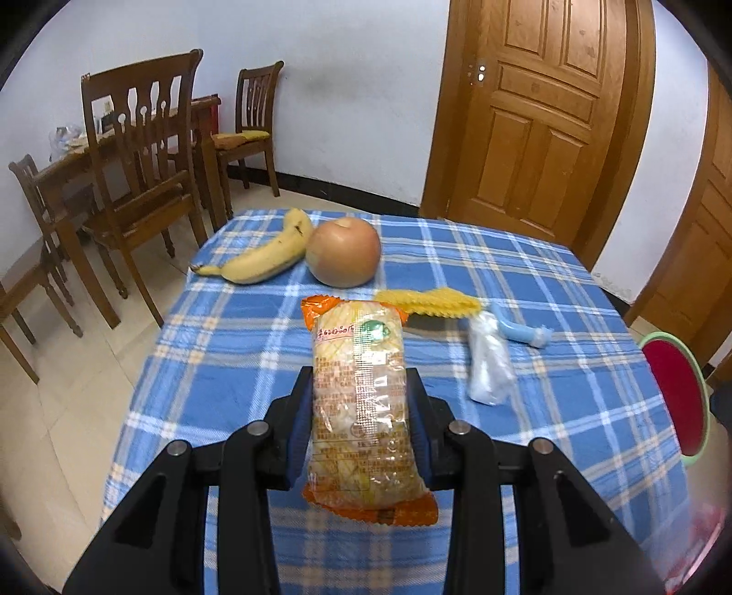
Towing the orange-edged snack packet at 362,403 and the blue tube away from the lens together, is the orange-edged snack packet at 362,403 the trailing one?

Yes.

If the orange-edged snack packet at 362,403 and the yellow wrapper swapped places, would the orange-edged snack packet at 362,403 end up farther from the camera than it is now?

Yes.

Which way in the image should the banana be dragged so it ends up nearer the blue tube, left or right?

Right.

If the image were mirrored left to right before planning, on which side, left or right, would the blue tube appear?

Left.

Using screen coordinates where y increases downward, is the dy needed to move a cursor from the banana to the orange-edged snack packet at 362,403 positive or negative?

Positive.

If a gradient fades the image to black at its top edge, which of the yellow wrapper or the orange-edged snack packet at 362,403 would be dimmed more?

The yellow wrapper.

